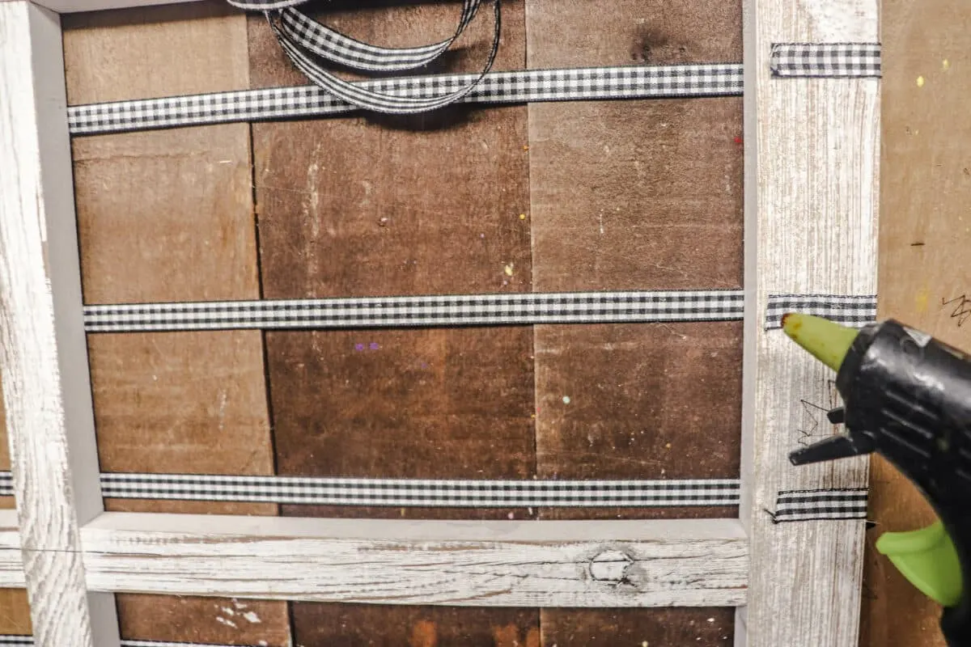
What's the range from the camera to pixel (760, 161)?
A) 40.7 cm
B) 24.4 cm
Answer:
B
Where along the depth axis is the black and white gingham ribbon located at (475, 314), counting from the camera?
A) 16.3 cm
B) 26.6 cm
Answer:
B
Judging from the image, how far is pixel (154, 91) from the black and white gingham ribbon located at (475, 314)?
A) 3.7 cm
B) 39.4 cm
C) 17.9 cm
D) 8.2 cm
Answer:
C
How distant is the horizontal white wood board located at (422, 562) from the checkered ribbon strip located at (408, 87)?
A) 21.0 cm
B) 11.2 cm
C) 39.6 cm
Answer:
A
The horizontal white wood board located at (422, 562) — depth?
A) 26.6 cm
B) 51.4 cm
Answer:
A
